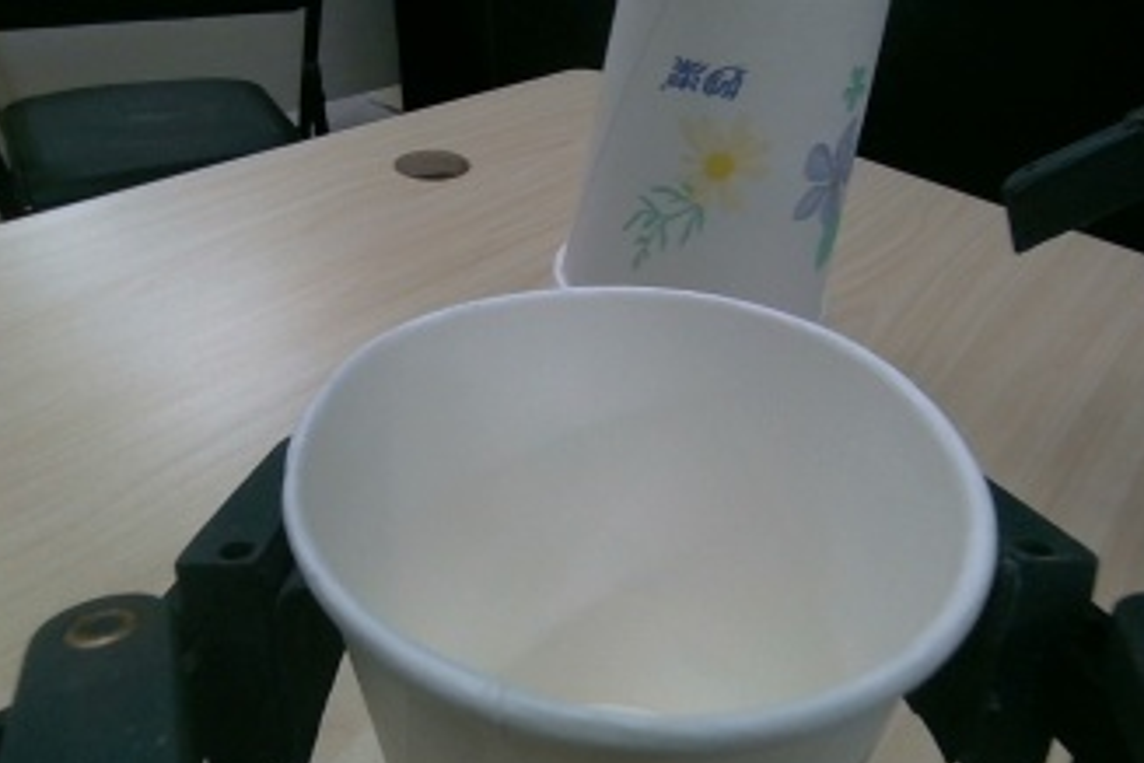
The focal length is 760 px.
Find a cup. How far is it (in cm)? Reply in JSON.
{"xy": [641, 516], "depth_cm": 11.2}
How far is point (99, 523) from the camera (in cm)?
25.7
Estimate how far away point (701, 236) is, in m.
0.163
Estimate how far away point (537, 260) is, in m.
0.407
